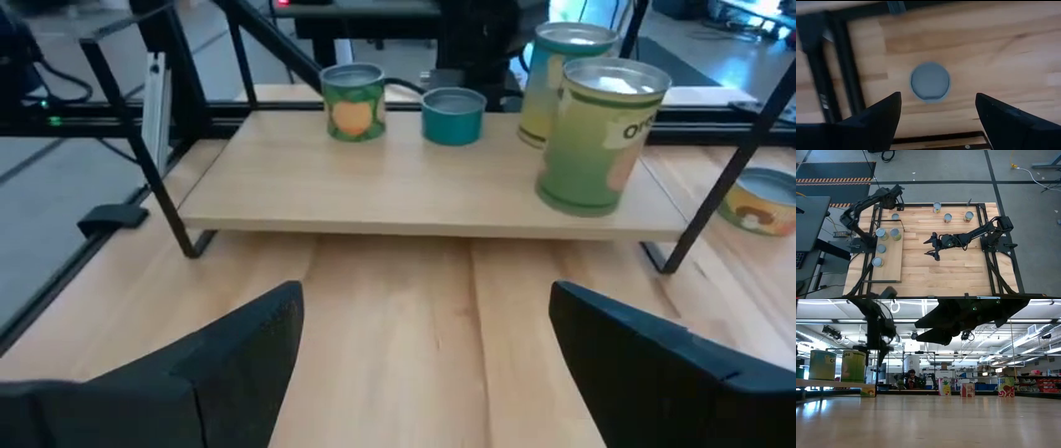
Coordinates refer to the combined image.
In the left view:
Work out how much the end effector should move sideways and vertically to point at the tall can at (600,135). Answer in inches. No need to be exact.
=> 5 in right, 1 in up.
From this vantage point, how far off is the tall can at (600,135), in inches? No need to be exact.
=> Approximately 11 in.
